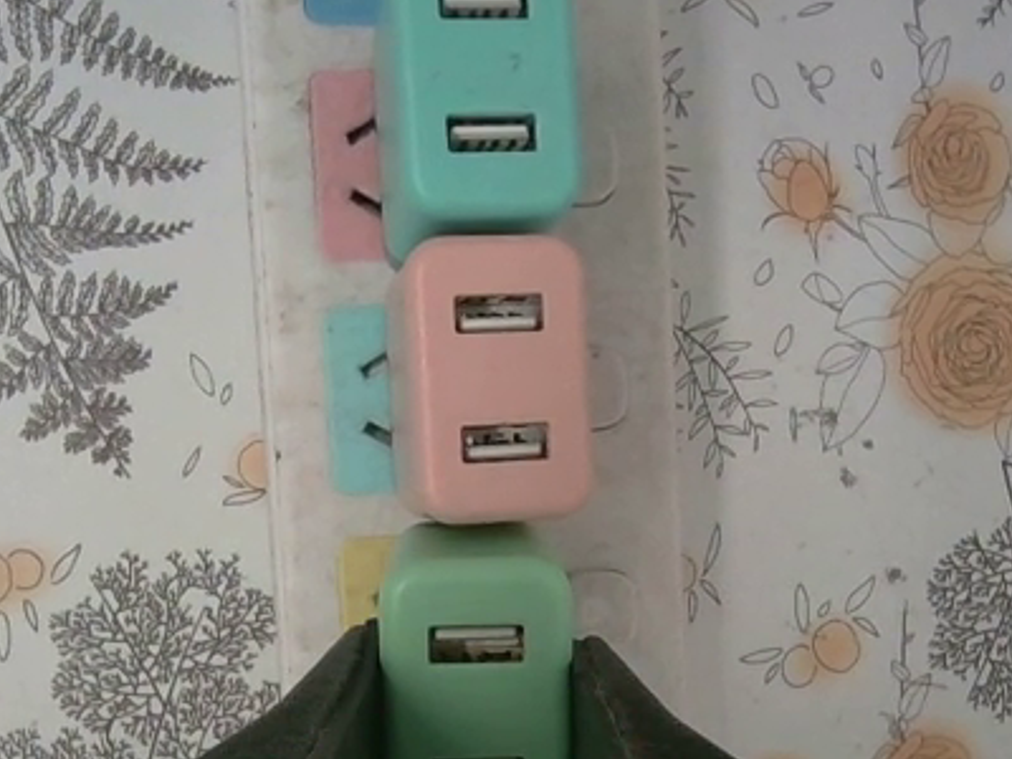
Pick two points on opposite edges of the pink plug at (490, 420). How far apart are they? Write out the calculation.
True size: about 3.9 cm
Endpoints: (490, 236), (490, 522)
Size in the image = 522 - 236 = 286 px
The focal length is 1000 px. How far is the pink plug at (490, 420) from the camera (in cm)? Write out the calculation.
Depth = focal length * true size / size in the image = 1000 * 3.9 / 286 = 13.6 cm
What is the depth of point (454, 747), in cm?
9.8
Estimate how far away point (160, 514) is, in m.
0.206
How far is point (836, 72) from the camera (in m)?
0.222
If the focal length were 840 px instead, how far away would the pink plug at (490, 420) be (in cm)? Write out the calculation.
Depth = focal length * true size / size in the image = 840 * 3.9 / 286 = 11.5 cm
